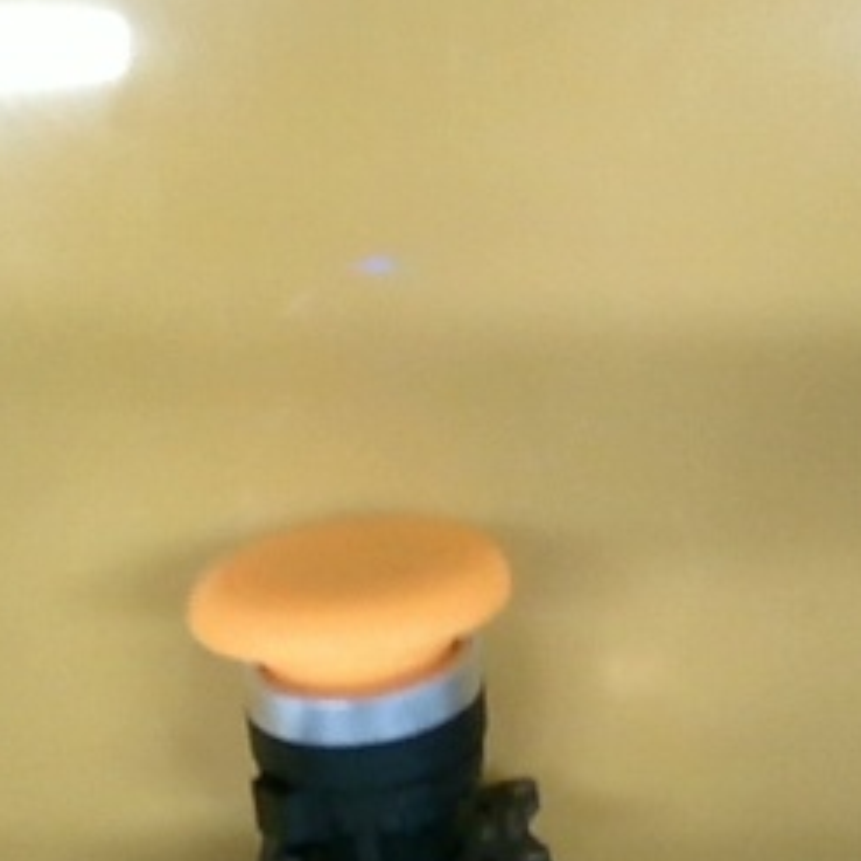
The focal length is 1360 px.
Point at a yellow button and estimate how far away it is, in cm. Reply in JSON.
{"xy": [344, 607], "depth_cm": 15.8}
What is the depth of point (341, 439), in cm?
18.0
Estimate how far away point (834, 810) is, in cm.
19.4
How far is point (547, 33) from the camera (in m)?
0.17
